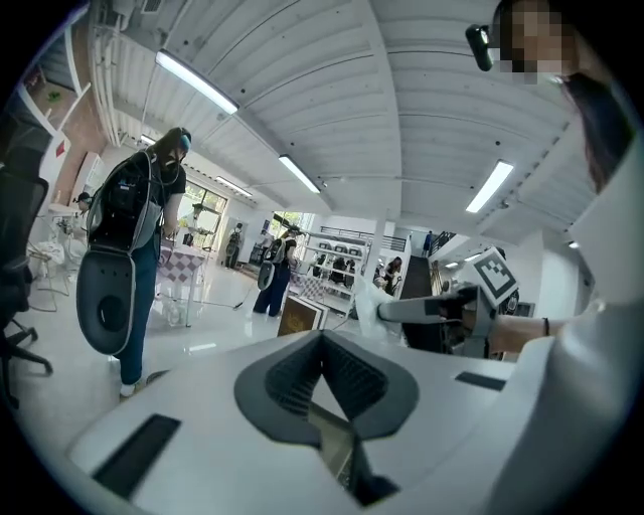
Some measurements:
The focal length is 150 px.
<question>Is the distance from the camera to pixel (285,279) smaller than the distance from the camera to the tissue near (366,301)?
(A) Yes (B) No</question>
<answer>B</answer>
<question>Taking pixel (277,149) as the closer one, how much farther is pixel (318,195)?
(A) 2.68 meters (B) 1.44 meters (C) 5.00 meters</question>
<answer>B</answer>
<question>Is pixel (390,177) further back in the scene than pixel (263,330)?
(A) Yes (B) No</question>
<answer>A</answer>
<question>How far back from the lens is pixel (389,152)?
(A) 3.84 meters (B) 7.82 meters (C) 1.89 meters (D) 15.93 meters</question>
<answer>C</answer>
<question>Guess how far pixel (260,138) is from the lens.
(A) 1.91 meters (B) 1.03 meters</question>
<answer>A</answer>
